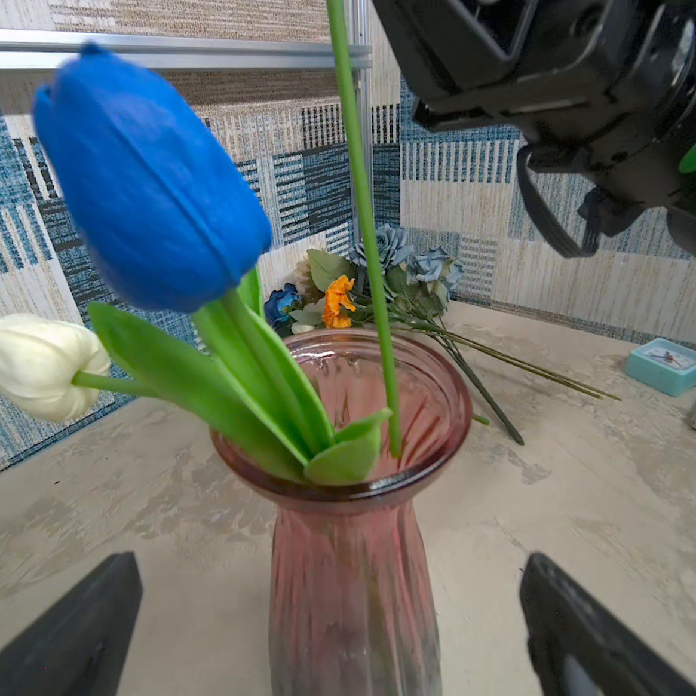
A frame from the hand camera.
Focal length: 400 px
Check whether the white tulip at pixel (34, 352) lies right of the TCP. no
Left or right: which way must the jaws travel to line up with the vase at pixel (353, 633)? right
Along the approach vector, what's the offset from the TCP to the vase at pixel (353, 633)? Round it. 4 centimeters
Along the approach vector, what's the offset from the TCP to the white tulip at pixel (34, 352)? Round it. 6 centimeters
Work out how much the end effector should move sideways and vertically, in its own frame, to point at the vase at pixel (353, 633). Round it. right 1 centimeter and down 9 centimeters
